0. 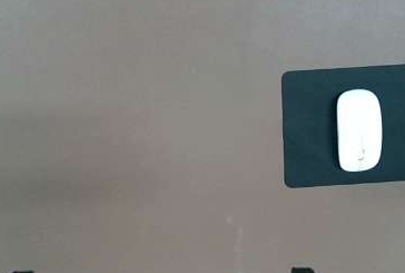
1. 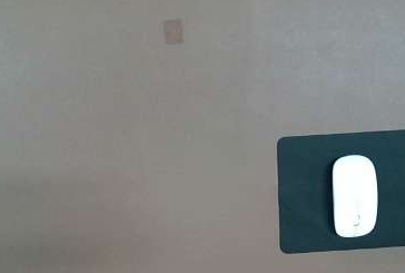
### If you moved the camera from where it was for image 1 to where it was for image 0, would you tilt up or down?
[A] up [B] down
[B] down

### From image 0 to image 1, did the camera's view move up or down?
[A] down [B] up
[B] up

